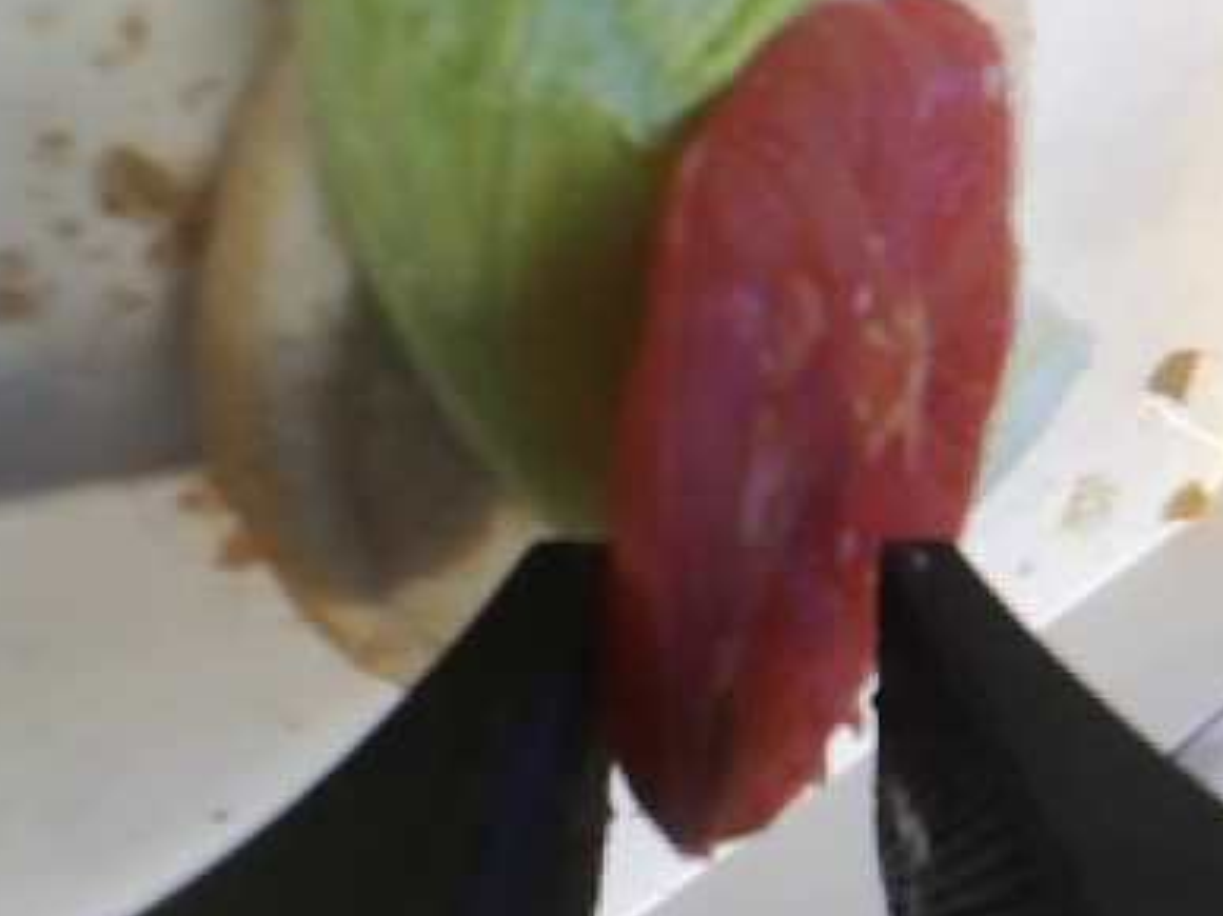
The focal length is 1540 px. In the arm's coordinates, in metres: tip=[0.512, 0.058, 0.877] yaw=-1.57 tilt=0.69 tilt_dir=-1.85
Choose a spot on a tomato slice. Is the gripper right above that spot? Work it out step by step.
Tomato slice: pixel (829, 320)
Spot straight below the gripper: (750, 652)
Gap right in the image ≈ 0.010 m
Gap up in the image ≈ 0.024 m
Image right, in the arm's axes = (cos(yaw), sin(yaw)) = (cos(-1.57), sin(-1.57)) = (0.001, -1.000)
Image up, in the arm's axes = (-sin(yaw), cos(yaw)) = (1.000, 0.001)
Move = gap right * image right + gap up * image up = 0.010 * (0.001, -1.000) + 0.024 * (1.000, 0.001) = (0.024, -0.010) m
Target = tip + move = (0.512, 0.058) + (0.024, -0.010) = (0.536, 0.048) m
Length of the move = sqrt(0.024^2 + (-0.010)^2) = 0.026 m
Lined up (within 0.02 m)? 0.026 >= 0.02, so no
